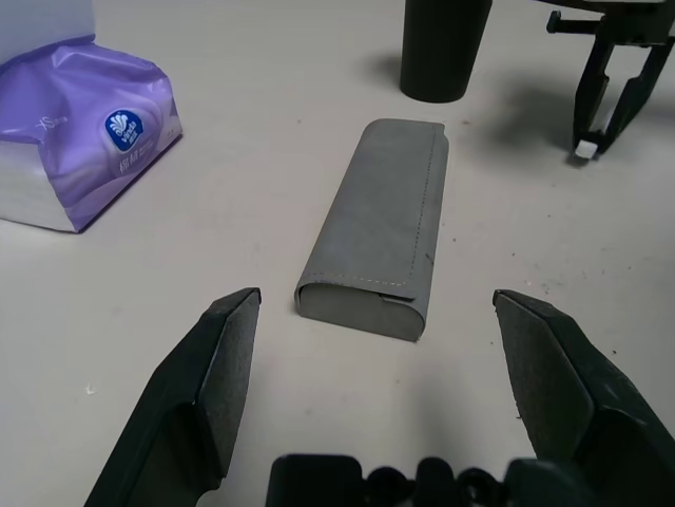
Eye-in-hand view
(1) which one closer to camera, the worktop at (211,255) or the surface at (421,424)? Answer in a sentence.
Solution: That's the surface at (421,424).
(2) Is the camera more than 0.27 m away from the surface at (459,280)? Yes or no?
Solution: no
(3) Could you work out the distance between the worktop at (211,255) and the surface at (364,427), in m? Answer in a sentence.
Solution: I get 0.120 m.
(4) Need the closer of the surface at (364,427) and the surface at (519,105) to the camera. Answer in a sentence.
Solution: It's the surface at (364,427).
